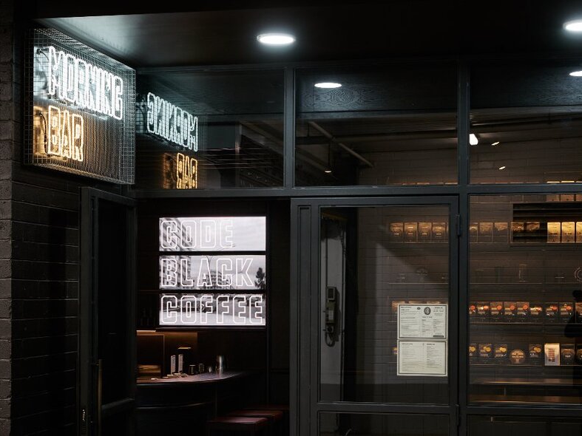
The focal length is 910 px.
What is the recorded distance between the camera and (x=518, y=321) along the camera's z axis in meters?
5.59

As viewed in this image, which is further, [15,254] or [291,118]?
[291,118]

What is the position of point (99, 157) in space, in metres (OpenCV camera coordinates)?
(-1.18, -0.37, 5.62)

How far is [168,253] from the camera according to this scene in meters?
9.48

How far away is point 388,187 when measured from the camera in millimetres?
5728

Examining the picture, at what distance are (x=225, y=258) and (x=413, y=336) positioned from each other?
3956mm

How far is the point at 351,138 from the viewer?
582 centimetres

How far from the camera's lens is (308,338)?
579cm

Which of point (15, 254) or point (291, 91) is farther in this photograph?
point (291, 91)

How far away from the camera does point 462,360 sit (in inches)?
221

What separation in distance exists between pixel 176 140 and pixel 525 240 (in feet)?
7.70

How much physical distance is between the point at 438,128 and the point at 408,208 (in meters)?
0.54

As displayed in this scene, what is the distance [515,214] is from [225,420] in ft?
12.2

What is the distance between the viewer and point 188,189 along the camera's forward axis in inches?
237

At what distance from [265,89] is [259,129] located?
265mm

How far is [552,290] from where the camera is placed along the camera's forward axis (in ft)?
18.3

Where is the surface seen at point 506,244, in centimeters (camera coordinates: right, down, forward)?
(132, 16, 560)

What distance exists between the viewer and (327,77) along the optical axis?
232 inches

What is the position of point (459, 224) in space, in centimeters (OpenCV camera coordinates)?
(104, 4, 563)

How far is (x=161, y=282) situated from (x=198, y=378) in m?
1.32
